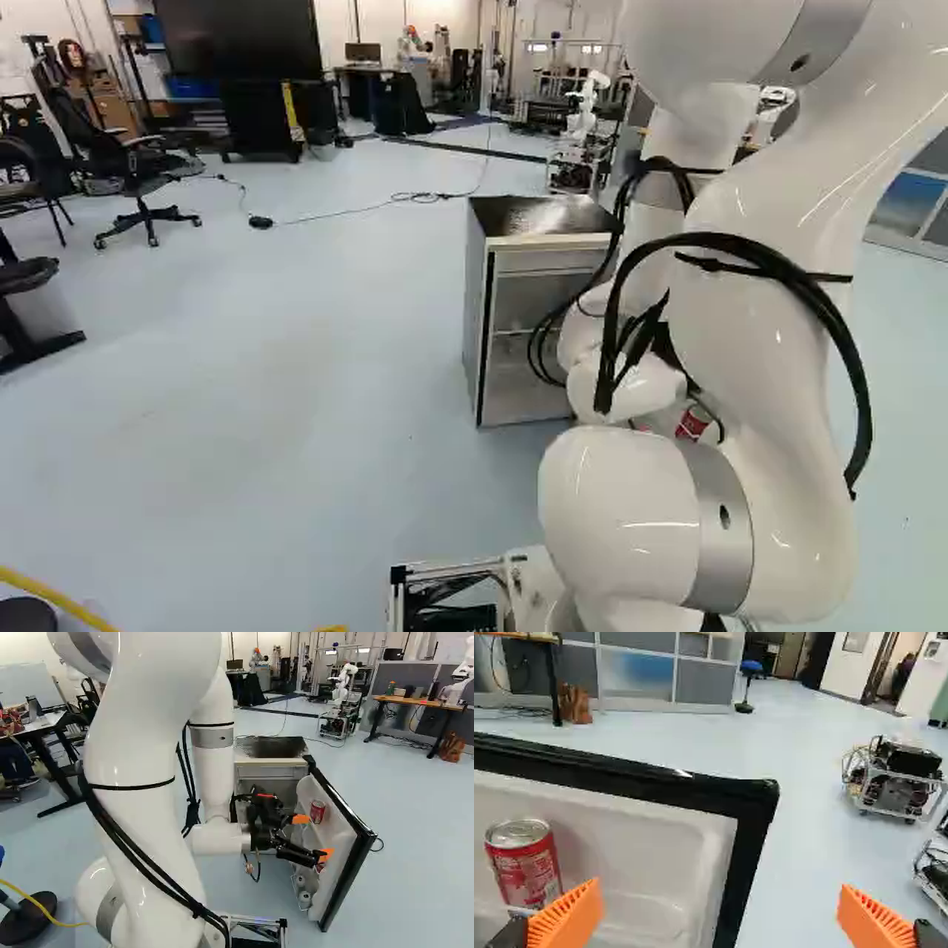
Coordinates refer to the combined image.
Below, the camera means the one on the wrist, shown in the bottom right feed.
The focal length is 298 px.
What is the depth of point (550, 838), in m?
0.30
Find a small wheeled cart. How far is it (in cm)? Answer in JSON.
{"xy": [894, 778], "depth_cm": 197.1}
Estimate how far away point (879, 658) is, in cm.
660.4
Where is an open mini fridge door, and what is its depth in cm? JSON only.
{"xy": [744, 873], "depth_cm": 32.5}
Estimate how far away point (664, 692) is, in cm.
356.4
